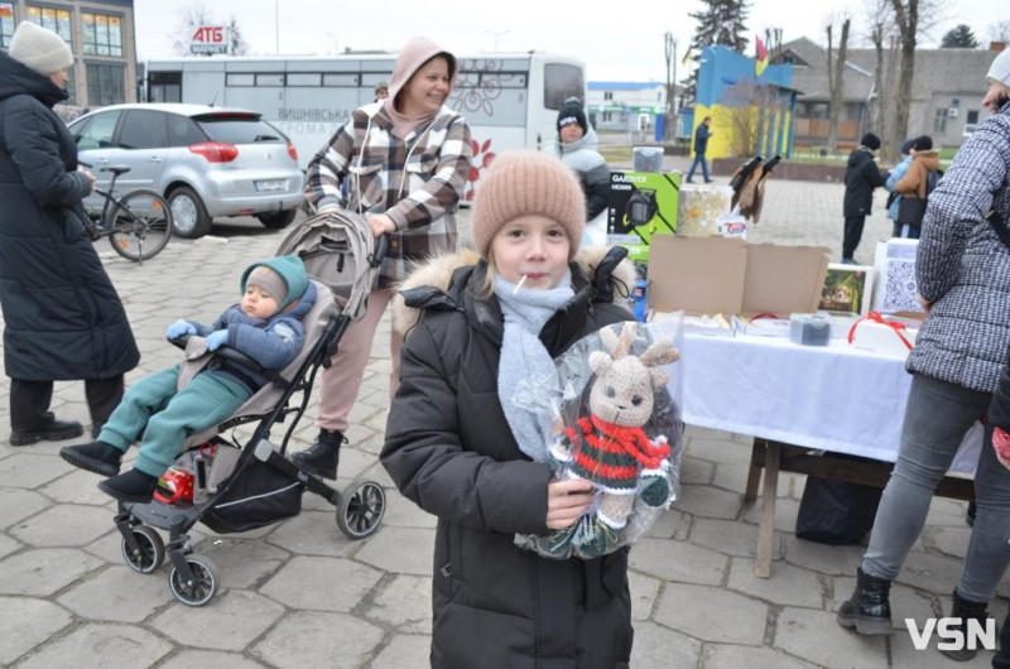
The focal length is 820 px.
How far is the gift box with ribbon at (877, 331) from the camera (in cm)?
318.9
